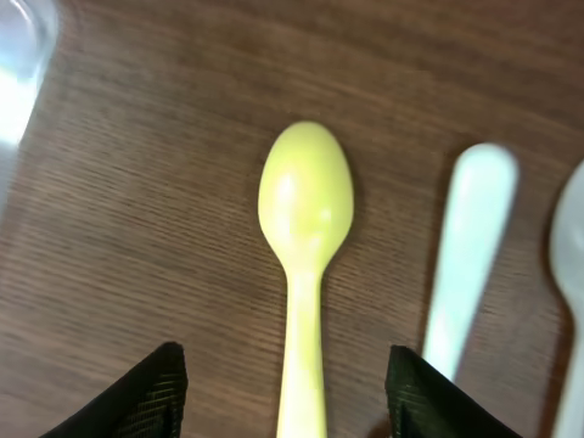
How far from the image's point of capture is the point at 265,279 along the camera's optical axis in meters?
0.150

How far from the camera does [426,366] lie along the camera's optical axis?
3.11 inches

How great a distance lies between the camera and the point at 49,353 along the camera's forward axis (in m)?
0.152

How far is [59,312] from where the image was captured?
15.1 cm

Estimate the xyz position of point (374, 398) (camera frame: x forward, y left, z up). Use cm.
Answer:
(15.3, -3.2, -6.9)

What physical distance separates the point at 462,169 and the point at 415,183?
17 millimetres

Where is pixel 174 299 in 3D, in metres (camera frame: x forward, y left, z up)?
(0.151, 0.045, -0.031)

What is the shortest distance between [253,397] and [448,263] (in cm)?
9.0

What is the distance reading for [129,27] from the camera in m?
0.145

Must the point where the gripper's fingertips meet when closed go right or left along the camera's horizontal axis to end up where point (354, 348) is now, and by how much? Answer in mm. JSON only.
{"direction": "right", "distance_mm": 26}

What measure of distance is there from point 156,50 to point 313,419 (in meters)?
0.152

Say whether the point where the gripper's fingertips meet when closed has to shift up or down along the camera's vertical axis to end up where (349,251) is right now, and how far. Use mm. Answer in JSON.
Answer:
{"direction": "up", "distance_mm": 22}

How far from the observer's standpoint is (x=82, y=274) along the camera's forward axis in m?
0.150

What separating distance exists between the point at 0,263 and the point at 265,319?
105 millimetres

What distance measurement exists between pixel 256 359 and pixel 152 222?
0.217 ft

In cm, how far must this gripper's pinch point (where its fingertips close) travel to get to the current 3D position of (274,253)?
5.9

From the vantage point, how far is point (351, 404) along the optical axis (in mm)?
153

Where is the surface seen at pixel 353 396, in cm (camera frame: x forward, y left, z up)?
(15.3, -2.4, -6.9)

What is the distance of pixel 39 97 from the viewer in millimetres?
146

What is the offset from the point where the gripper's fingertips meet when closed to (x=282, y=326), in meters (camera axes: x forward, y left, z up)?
(0.057, 0.002, -0.007)

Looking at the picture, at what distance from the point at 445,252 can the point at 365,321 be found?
0.040 metres

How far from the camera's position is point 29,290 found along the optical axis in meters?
0.151
